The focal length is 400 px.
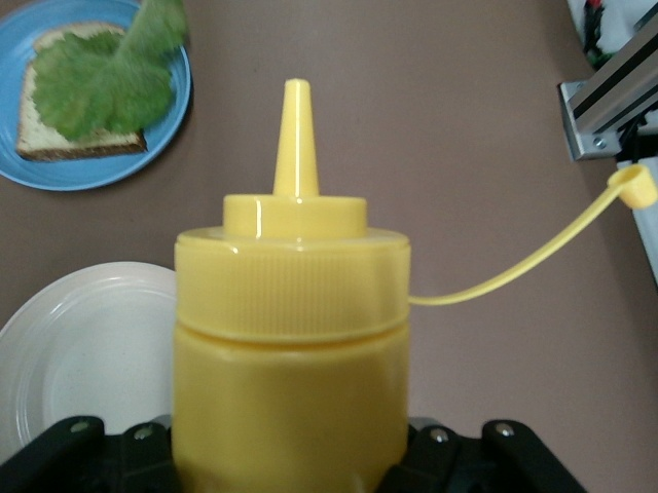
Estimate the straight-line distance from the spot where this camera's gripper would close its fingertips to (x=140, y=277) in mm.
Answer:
213

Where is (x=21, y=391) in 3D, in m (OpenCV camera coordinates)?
(-0.239, 0.111, 0.304)

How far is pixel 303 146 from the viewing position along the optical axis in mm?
98

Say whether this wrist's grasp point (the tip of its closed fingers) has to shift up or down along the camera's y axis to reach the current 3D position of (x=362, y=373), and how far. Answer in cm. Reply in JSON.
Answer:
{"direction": "up", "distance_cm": 3.2}

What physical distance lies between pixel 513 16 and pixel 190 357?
476mm

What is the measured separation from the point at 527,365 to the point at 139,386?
31.8 cm

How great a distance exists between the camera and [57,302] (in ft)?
1.024

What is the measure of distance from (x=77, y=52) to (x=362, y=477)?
1.359 ft

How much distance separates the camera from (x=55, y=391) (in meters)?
0.309

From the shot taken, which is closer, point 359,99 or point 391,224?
point 391,224

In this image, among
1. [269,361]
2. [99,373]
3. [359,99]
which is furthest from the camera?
[359,99]

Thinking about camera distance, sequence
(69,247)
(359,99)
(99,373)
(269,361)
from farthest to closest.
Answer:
(359,99) > (69,247) > (99,373) > (269,361)

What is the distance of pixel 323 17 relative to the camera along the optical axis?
0.405 meters

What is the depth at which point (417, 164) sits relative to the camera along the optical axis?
0.371 meters

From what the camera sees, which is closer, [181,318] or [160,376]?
[181,318]

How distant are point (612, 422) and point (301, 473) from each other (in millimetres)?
352

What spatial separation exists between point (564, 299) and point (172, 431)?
13.74 inches

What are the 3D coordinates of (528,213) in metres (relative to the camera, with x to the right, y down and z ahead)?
(0.182, -0.032, 0.364)

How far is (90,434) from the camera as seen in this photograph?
0.322 ft

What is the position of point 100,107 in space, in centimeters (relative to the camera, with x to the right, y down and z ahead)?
(-19.7, -12.0, 33.6)

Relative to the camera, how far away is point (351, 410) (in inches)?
3.46

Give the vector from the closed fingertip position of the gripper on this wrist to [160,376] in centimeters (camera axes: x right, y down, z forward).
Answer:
(-12.5, 4.2, 15.0)

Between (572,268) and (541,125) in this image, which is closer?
(572,268)

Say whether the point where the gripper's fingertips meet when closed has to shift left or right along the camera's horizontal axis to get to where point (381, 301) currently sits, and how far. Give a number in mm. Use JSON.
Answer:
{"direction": "right", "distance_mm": 23}

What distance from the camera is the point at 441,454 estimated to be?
0.330ft

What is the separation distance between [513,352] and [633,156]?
230 millimetres

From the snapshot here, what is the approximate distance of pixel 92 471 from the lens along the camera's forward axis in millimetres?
96
